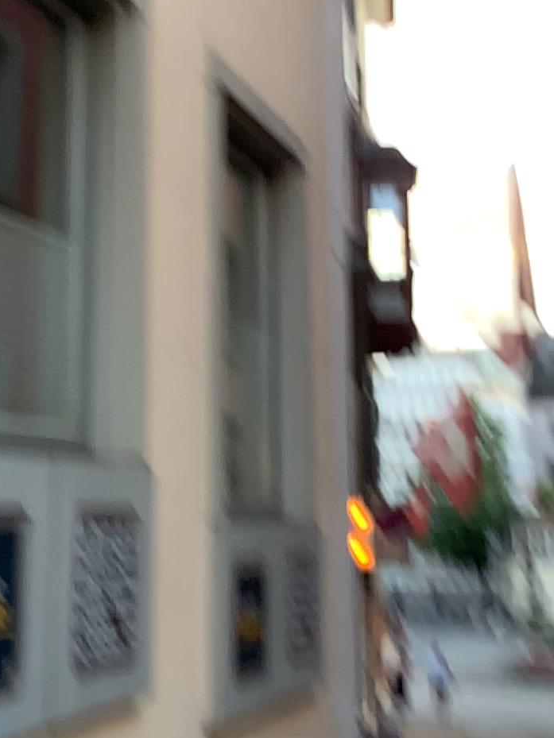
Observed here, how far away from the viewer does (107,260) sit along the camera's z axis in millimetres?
4126

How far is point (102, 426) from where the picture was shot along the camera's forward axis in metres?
4.07

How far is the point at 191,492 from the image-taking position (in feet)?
15.2

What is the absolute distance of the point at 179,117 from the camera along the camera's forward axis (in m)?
4.61

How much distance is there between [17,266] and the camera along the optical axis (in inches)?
154
